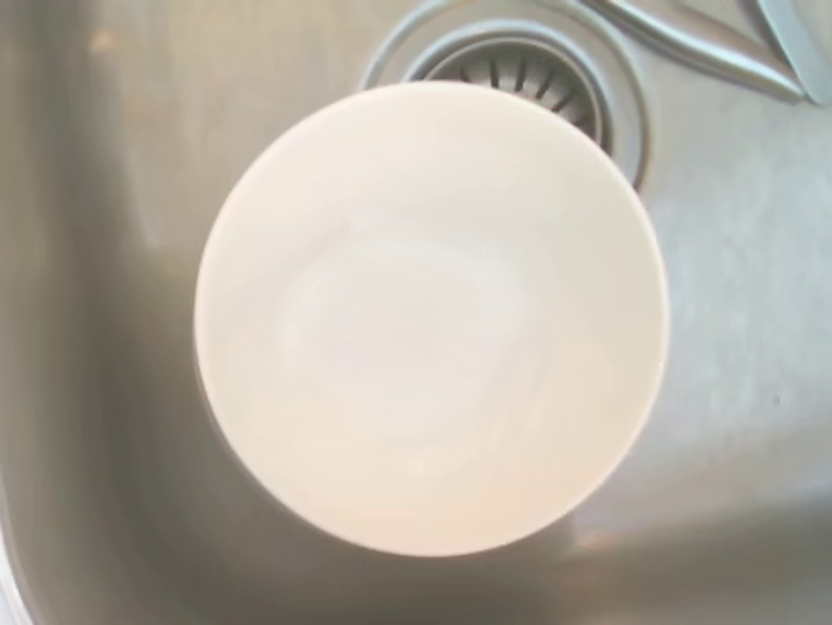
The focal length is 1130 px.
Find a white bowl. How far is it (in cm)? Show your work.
Location: (432, 318)
Edges: (195, 319), (668, 319)
Apparent size = 668 - 195 = 473 px
Real size ≈ 15.1 cm
Distance = focal length · real size / apparent size = 1130 · 15.1 / 473 = 36.1 cm
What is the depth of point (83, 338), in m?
0.425
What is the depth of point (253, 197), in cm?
36.3
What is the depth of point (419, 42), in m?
0.460
